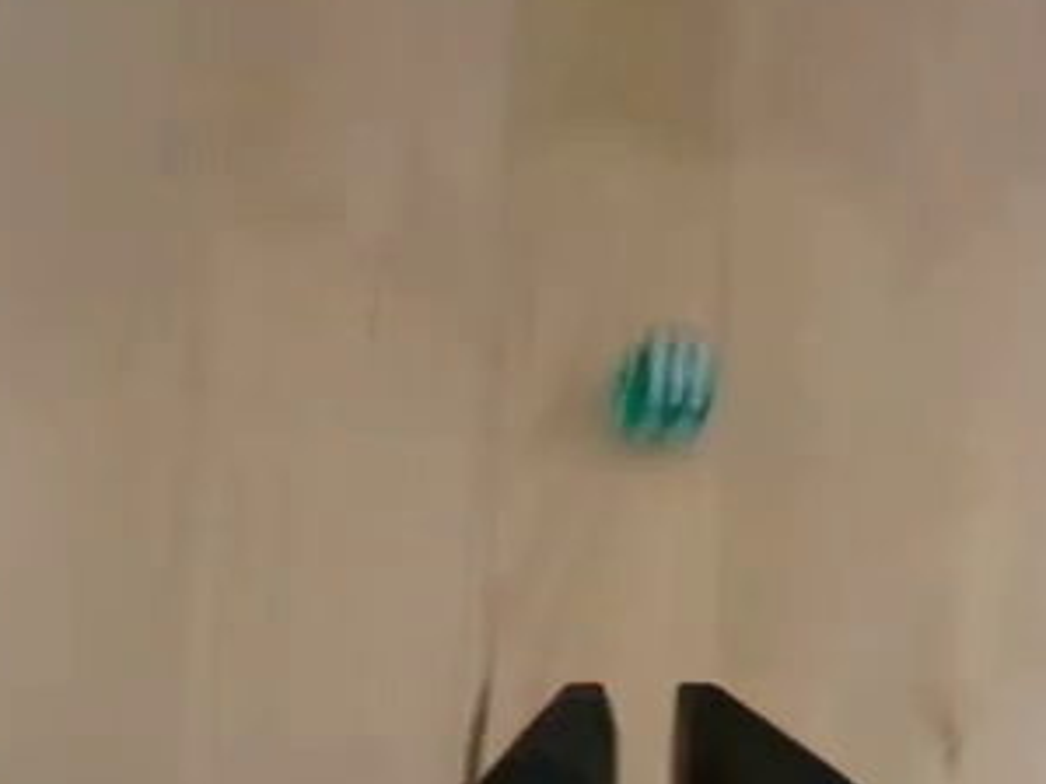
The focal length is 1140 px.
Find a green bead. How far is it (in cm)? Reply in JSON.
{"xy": [662, 390], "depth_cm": 21.1}
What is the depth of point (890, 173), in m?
0.267
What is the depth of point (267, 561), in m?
0.184
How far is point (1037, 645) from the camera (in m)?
0.231
